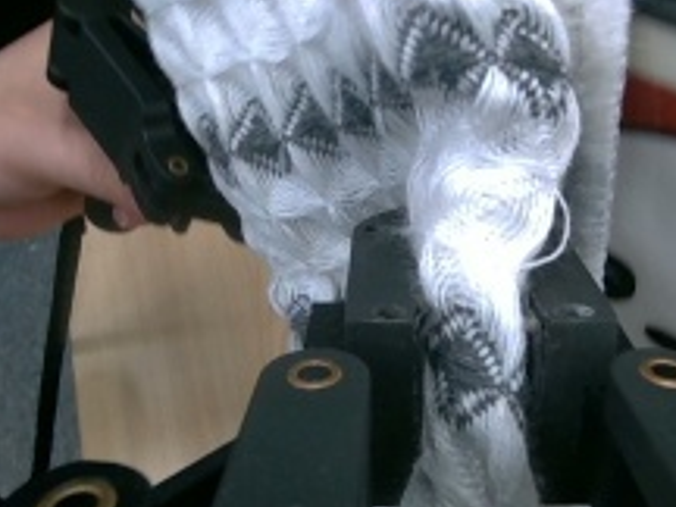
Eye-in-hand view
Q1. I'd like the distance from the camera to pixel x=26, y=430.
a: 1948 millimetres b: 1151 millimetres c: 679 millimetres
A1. b

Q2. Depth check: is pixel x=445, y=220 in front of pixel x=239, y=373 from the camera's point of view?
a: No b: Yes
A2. b

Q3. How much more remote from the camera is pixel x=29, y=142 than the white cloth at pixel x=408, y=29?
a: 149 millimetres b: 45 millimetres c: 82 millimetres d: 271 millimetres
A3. a

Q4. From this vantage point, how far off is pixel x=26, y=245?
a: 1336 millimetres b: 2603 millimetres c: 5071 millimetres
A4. a

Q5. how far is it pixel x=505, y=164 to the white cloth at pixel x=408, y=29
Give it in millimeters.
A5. 20 millimetres.

